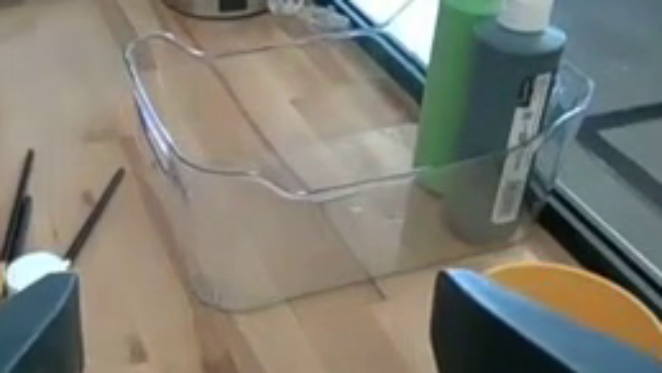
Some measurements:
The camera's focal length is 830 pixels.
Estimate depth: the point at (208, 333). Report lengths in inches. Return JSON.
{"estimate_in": 18}
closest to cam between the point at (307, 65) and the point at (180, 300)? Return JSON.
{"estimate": "point at (180, 300)"}
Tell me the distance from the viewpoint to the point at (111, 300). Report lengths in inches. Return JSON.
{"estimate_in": 19}
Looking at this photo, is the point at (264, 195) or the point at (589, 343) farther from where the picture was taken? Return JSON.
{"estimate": "point at (264, 195)"}
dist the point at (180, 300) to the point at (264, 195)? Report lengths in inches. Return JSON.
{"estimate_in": 3}
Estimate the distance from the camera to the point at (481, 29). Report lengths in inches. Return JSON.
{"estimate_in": 19}
